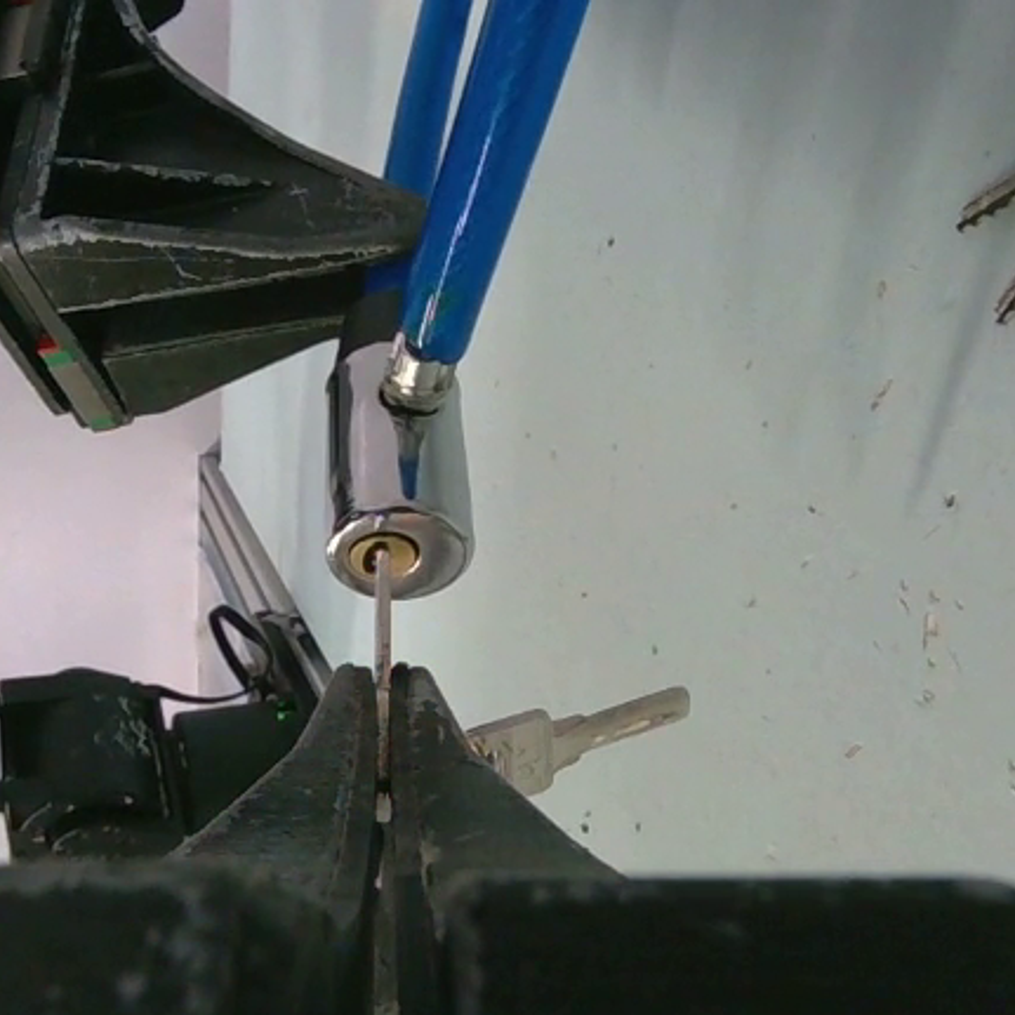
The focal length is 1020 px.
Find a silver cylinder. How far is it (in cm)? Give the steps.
Pixel: (401, 505)
Edge pixels: (328, 468), (467, 468)
Apparent size = 467 - 328 = 139 px
Actual size ≈ 2.2 cm
Depth = focal length × actual size / apparent size = 1020 × 2.2 / 139 = 16.1 cm
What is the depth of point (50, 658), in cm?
79.1
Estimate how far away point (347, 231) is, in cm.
20.6
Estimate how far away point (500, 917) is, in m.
0.035
